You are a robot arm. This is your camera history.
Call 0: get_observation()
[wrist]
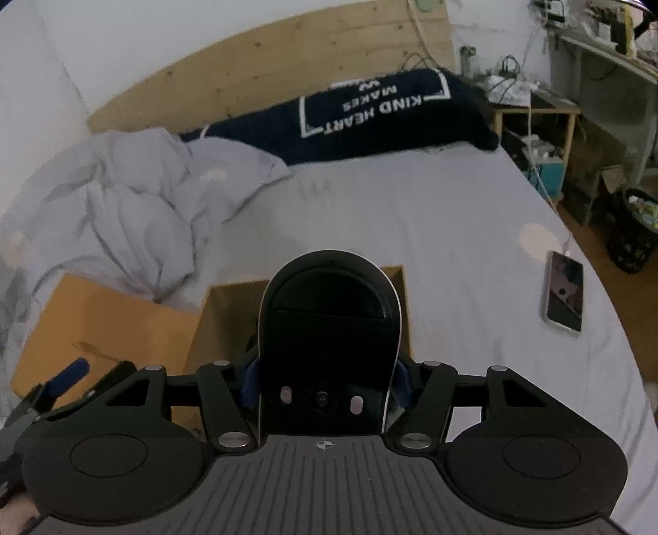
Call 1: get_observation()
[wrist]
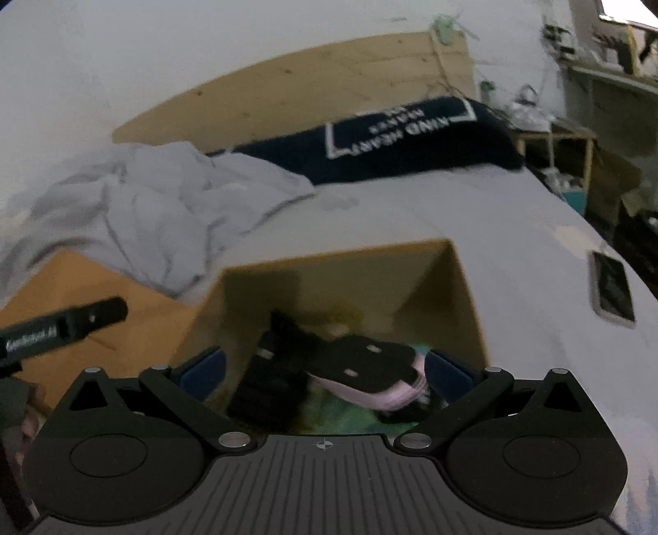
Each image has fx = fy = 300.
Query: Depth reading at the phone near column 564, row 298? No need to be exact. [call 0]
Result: 393 millimeters
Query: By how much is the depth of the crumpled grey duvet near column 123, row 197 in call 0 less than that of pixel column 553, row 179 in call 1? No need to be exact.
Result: 268 millimeters
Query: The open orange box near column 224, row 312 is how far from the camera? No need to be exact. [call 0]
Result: 470 millimeters
